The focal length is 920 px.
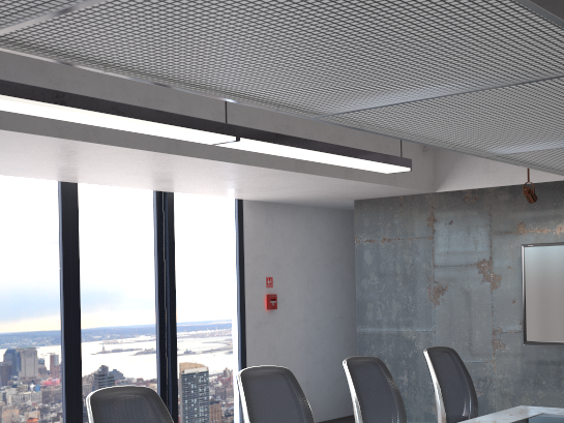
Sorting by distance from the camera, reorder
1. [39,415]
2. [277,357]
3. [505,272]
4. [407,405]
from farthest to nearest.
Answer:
1. [277,357]
2. [407,405]
3. [505,272]
4. [39,415]

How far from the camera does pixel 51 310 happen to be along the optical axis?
313 inches

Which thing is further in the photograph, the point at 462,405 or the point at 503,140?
the point at 462,405

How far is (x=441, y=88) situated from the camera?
3489 mm

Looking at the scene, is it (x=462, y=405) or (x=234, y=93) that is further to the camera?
(x=462, y=405)

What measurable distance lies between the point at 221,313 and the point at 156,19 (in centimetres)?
721

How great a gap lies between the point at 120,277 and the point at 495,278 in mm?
3625

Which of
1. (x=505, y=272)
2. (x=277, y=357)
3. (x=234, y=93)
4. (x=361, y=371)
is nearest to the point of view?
(x=234, y=93)

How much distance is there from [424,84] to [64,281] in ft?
17.6

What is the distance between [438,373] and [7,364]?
145 inches

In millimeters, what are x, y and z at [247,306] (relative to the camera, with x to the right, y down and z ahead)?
(-369, 1028, 9854)

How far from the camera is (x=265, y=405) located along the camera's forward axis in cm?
468

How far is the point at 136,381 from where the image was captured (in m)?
8.64

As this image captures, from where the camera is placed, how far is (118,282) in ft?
28.1

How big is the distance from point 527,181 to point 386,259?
173 centimetres

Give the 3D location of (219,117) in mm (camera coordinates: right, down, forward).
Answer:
(-462, -697, 6911)

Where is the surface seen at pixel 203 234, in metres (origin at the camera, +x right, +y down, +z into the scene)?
(-0.81, 0.24, 9.44)

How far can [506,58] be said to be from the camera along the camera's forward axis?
306cm

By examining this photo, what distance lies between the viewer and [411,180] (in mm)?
9078

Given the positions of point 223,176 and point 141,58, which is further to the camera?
point 223,176

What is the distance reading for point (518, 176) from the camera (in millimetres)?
8893

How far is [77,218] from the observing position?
823cm

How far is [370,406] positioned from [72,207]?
3979mm
